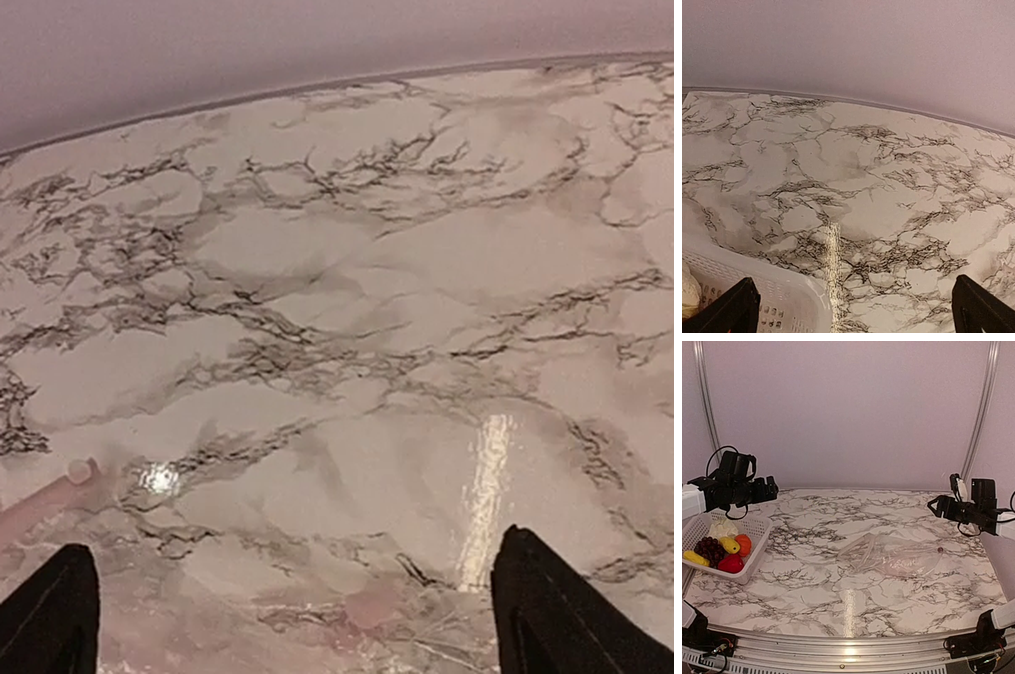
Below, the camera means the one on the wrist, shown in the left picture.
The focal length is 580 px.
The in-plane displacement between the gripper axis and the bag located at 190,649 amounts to 2.0 in to the left and 8.1 in down.
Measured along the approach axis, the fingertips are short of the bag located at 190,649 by 3.6 in.
